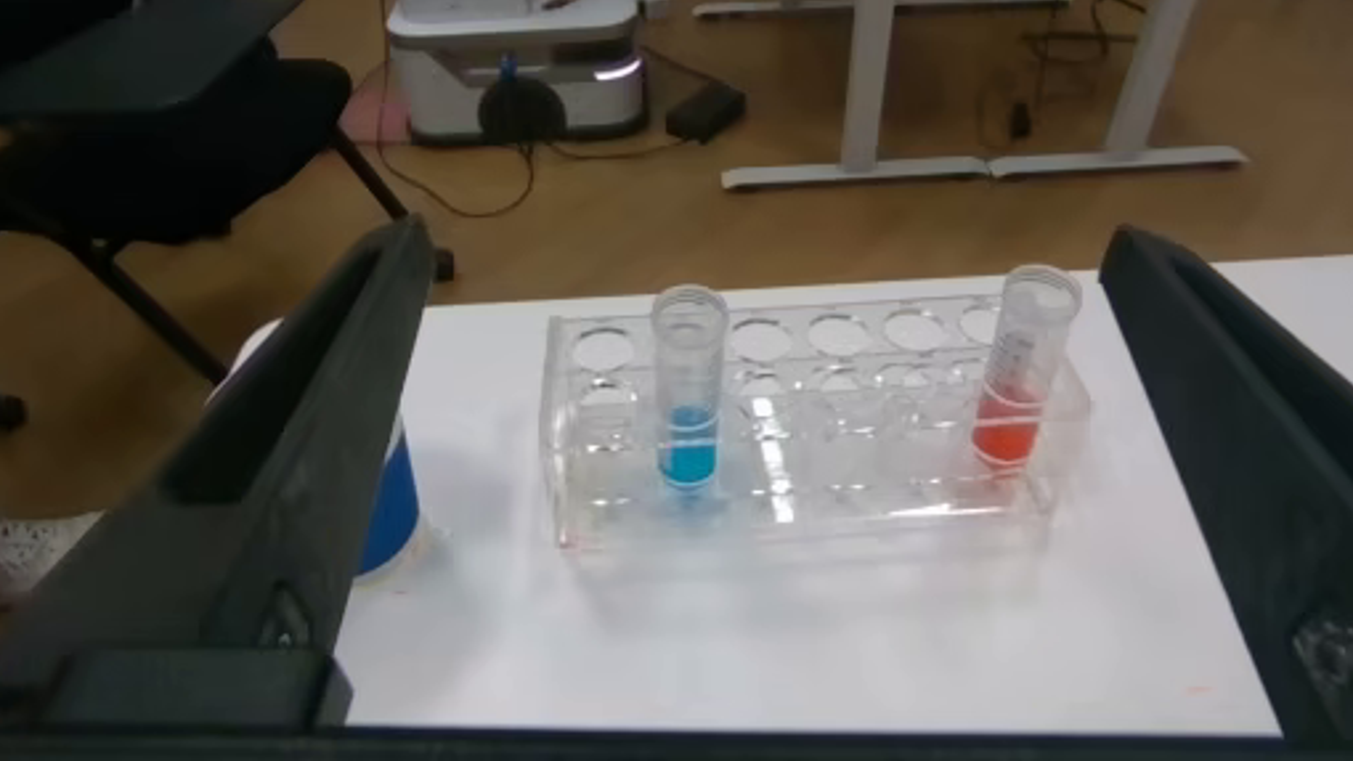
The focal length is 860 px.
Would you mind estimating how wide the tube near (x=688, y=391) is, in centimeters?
Around 2.9 cm

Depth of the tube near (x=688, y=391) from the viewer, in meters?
Around 0.353 m

